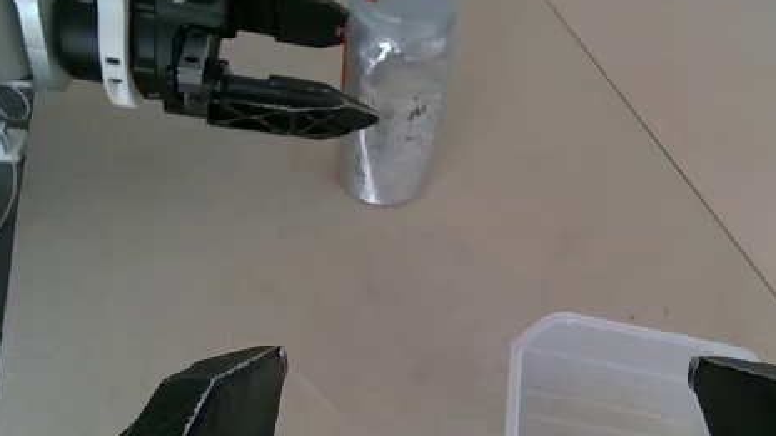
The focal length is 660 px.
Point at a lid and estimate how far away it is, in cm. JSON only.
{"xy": [401, 5], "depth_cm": 30.2}
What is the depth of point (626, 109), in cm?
48.3
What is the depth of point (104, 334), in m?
0.29
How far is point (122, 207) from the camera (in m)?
0.34
